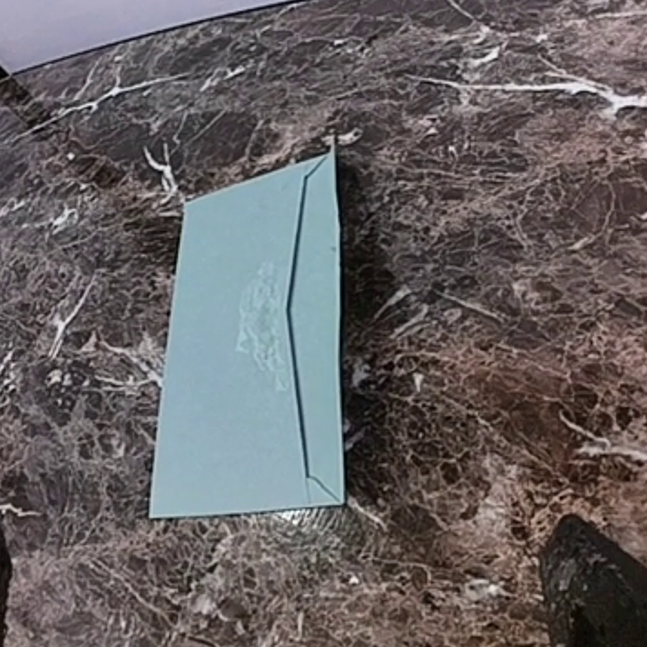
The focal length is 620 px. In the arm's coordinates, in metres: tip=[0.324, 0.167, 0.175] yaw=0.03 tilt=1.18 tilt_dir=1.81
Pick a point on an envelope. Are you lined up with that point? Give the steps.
Envelope: pixel (248, 417)
Where the gripper would land if lowered straight down: (468, 612)
Gap right in the image ≈ -0.100 m
Gap up in the image ≈ 0.109 m
Image right, in the arm's axes = (cos(yaw), sin(yaw)) = (cos(0.03), sin(0.03)) = (1.000, 0.030)
Image up, in the arm's axes = (-sin(yaw), cos(yaw)) = (-0.030, 1.000)
Move = gap right * image right + gap up * image up = -0.100 * (1.000, 0.030) + 0.109 * (-0.030, 1.000) = (-0.103, 0.106) m
Goal = tip + move = (0.324, 0.167) + (-0.103, 0.106) = (0.221, 0.273) m
Length of the move = sqrt((-0.103)^2 + 0.106^2) = 0.148 m
Lined up (within 0.02 m)? 0.148 >= 0.02, so no
